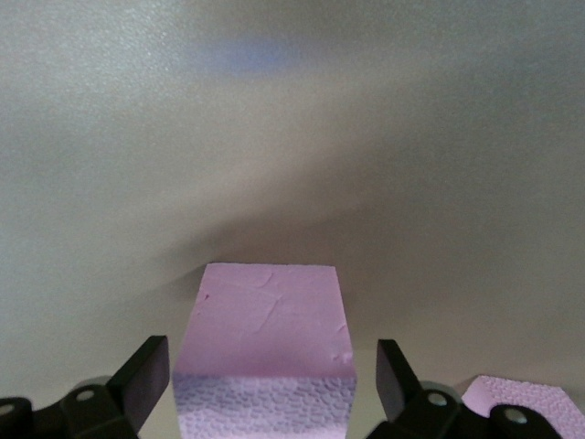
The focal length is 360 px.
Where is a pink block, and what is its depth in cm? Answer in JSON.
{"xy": [265, 369], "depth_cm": 11.5}
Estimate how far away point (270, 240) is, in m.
0.161
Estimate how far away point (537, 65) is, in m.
0.129
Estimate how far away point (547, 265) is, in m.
0.174
